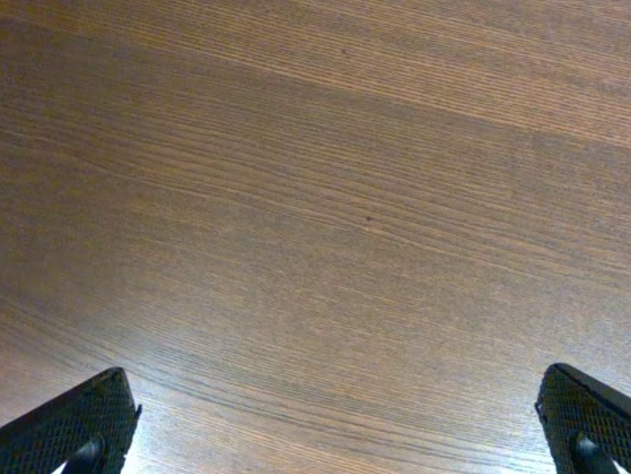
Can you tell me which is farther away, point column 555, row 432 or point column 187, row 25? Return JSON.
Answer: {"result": "point column 187, row 25"}
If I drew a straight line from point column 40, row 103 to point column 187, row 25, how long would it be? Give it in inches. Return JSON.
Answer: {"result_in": 5.6}
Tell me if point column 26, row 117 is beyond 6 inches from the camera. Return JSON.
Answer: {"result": true}
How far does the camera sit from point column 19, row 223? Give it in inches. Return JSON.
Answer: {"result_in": 14.9}
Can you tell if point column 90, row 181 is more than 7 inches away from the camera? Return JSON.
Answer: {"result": true}
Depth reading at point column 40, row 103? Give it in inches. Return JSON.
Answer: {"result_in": 14.6}
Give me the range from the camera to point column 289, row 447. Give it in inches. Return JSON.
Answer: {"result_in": 13.6}
